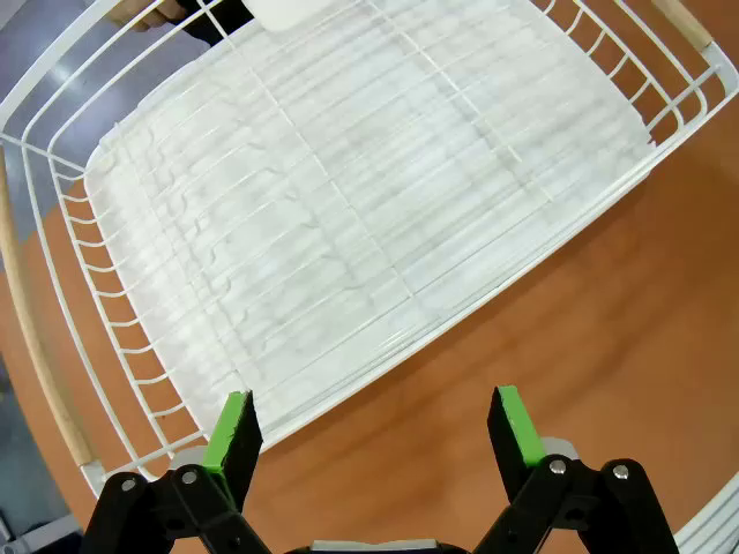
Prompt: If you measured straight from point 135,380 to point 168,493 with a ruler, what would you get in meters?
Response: 0.259 m

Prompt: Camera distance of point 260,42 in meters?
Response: 0.334 m

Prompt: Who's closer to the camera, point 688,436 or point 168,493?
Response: point 168,493

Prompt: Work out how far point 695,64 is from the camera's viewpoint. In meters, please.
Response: 0.284 m

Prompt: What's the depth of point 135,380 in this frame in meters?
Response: 0.315 m

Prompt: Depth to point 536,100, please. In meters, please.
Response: 0.298 m

